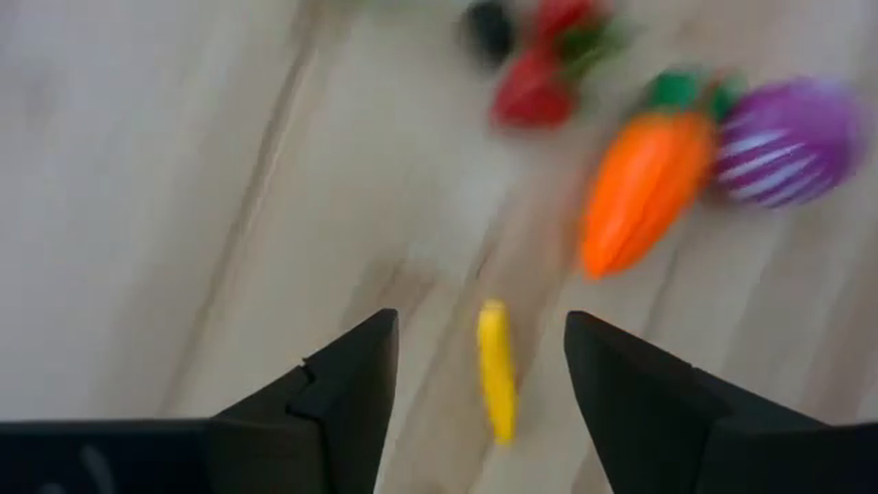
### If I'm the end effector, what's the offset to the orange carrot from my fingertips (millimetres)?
right: 61 millimetres, then up: 15 millimetres, then forward: 61 millimetres

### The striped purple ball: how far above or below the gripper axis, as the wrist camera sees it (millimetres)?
up: 45 millimetres

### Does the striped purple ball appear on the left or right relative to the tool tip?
right

